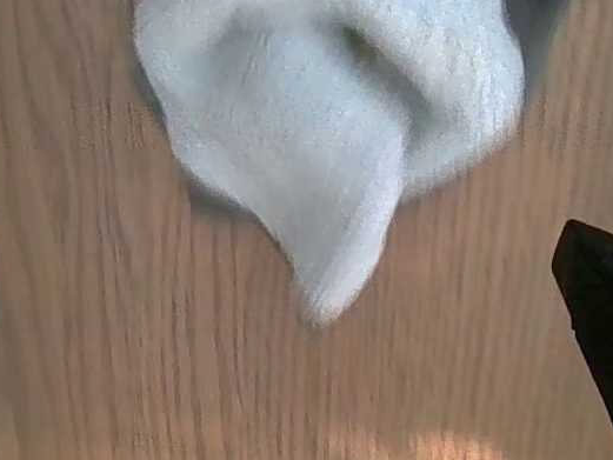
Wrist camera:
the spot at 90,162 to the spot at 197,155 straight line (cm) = 4.3
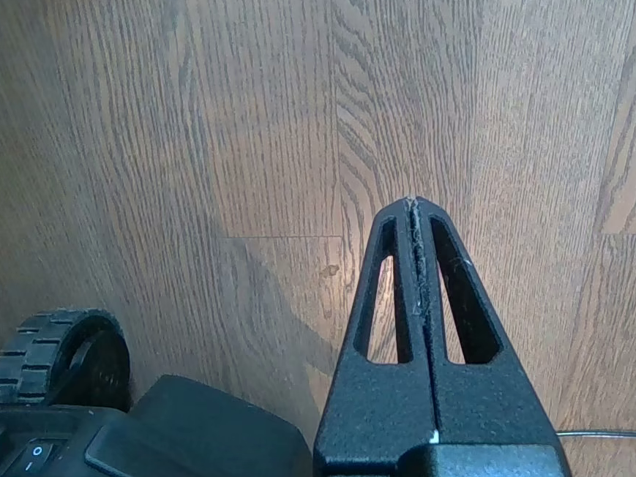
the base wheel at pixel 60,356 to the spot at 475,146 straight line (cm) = 42.2
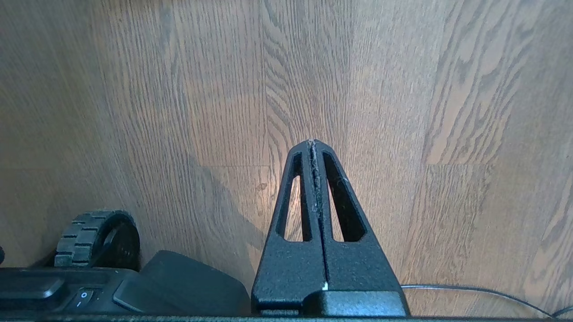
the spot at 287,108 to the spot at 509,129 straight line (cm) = 34.4
